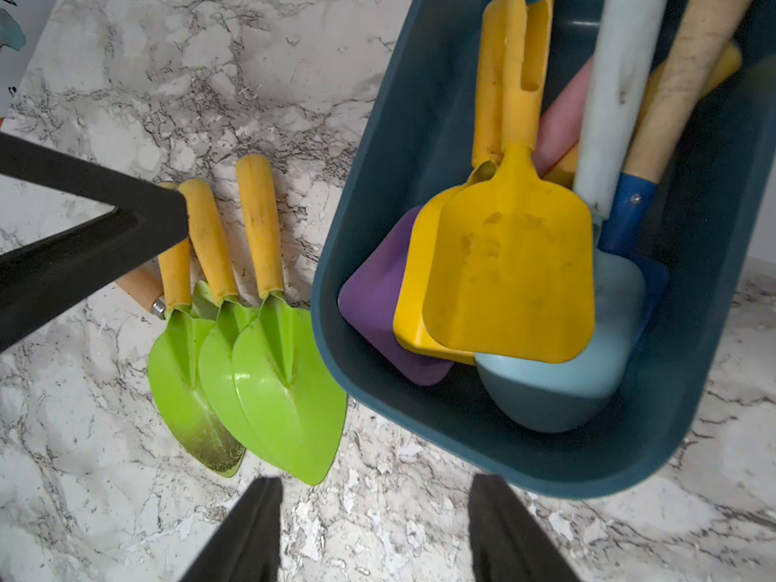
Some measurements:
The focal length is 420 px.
Would the horizontal pixel coordinate of the centre be smaller than that of the pink handle?
(A) no
(B) yes
(B)
Imagine looking back at the camera from the far side of the scene. Would the pink handle be on your left or right compared to the purple blade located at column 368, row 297?
(A) right
(B) left
(B)
